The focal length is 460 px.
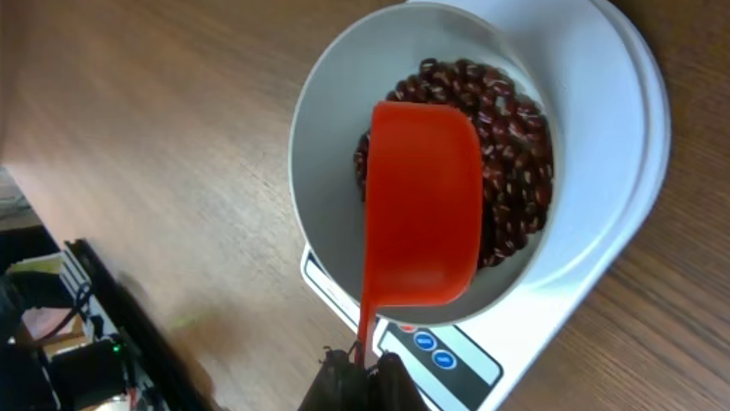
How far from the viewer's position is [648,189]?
0.175 meters

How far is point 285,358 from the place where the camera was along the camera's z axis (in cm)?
36.7

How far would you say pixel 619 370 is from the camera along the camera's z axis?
0.691 feet

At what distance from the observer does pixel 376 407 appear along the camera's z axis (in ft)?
0.246

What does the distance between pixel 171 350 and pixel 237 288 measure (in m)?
0.158

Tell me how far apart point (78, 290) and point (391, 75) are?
0.538 meters

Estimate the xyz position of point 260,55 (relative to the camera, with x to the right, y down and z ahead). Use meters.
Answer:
(-0.078, -0.112, 0.345)

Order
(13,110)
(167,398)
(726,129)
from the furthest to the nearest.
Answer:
1. (13,110)
2. (167,398)
3. (726,129)

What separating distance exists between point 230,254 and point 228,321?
0.209 feet

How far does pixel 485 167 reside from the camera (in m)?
0.191

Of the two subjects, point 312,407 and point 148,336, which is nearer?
point 312,407

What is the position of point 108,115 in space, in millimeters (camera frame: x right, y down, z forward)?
(-291, -102, 521)

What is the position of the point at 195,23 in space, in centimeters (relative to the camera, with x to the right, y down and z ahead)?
(-14.5, -15.7, 39.5)

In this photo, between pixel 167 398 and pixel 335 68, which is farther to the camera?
pixel 167 398

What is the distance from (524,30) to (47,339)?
0.531m

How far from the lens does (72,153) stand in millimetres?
600

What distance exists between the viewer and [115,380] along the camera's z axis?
0.476 metres

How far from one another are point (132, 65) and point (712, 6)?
48.5 cm

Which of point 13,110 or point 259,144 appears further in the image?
point 13,110

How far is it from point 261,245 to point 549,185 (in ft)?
0.817

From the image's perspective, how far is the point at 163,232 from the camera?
1.545ft

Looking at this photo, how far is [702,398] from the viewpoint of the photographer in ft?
0.626

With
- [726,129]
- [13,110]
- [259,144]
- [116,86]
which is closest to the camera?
[726,129]
